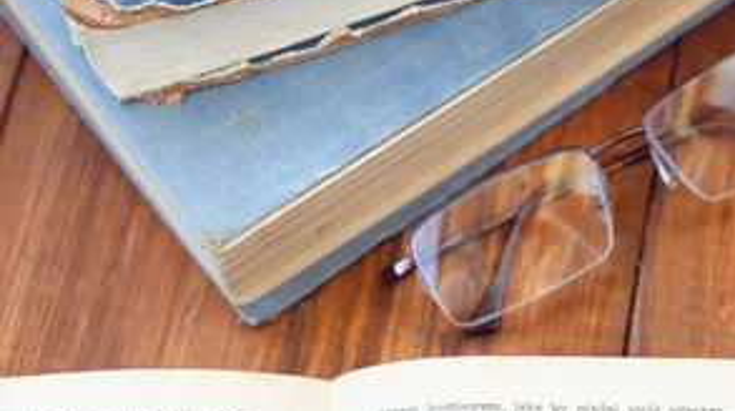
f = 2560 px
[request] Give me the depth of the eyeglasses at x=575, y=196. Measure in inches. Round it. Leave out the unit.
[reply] 27
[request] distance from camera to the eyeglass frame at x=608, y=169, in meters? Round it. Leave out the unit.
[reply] 0.68
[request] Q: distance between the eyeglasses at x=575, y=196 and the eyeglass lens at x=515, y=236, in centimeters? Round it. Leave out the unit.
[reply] 2
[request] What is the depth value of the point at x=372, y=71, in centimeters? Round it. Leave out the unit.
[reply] 64
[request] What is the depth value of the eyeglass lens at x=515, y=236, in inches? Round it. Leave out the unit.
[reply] 27
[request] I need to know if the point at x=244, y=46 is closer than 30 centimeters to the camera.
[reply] No.
